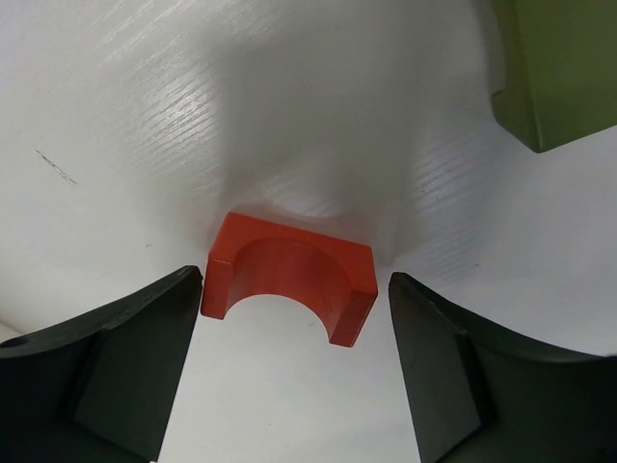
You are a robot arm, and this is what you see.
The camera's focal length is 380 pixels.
Q1. Putting the olive green block at pixel (557,98) and the red arch block at pixel (257,256) in a lunchbox without changing their sideways order in the image, on which side does the olive green block at pixel (557,98) end up: left or right?
A1. right

Q2. To get farther from the olive green block at pixel (557,98), which way should the gripper slide sideways in the camera's view, left or right?
A2. left

Q3. If a depth image from this camera shows near things brighter, would the olive green block at pixel (557,98) appear darker than the red arch block at pixel (257,256)?
A3. no

